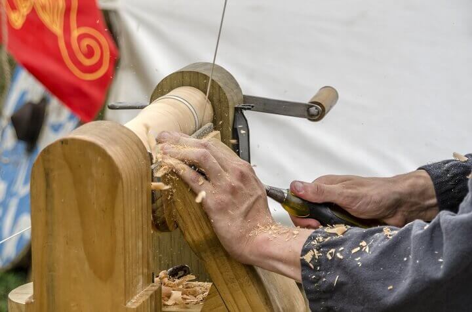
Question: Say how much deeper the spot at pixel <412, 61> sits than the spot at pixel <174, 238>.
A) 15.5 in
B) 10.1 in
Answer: A

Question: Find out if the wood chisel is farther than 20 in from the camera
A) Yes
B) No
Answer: A

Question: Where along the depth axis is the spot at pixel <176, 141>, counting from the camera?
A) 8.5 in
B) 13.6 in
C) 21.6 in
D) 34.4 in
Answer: D

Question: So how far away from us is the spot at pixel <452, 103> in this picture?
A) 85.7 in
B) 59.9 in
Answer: B

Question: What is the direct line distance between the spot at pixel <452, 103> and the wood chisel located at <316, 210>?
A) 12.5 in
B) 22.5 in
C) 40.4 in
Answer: B

